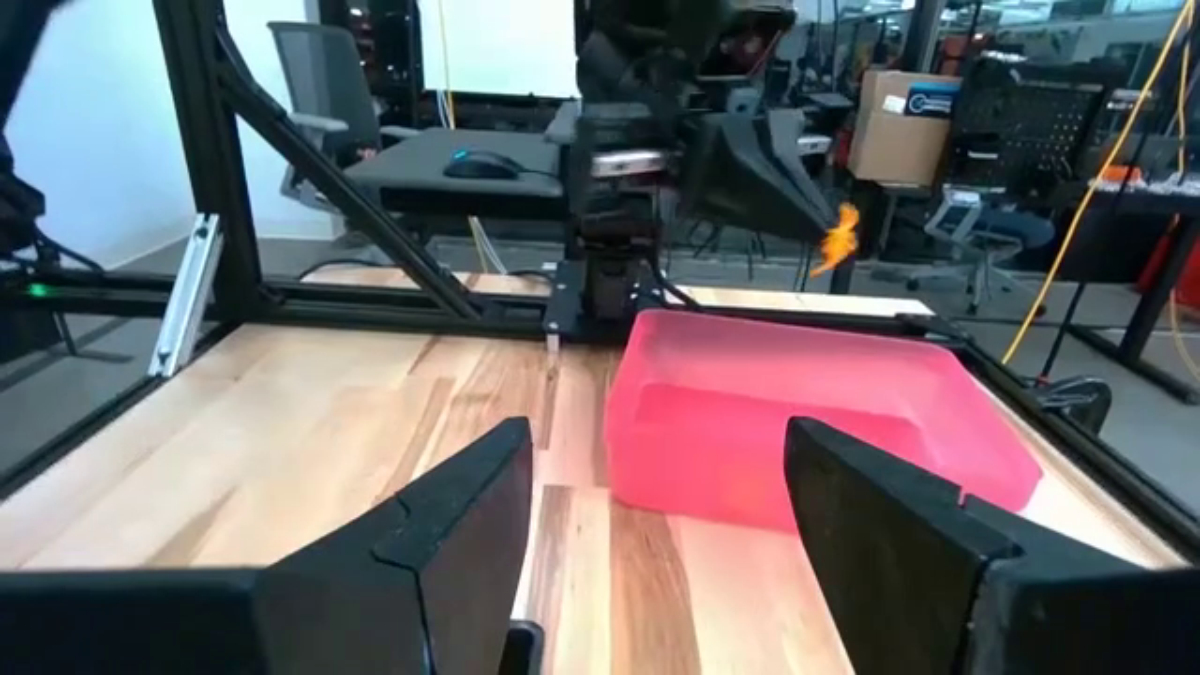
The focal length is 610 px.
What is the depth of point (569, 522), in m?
0.375
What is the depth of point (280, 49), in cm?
237.2
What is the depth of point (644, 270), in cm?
60.1
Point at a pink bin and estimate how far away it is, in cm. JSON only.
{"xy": [719, 375], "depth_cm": 53.6}
